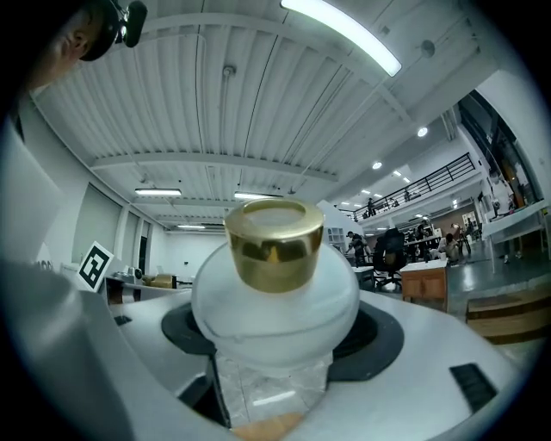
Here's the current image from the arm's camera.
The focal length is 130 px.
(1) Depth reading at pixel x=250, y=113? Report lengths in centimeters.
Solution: ~138 centimetres
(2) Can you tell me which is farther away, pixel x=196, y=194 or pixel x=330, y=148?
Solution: pixel x=196, y=194
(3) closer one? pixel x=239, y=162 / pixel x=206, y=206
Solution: pixel x=239, y=162
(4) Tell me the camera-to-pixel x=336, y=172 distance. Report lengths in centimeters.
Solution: ~277 centimetres
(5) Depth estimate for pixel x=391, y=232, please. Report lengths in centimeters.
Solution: ~224 centimetres
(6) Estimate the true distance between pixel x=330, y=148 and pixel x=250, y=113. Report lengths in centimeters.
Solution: ~146 centimetres
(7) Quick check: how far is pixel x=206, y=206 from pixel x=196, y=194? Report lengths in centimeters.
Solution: ~47 centimetres
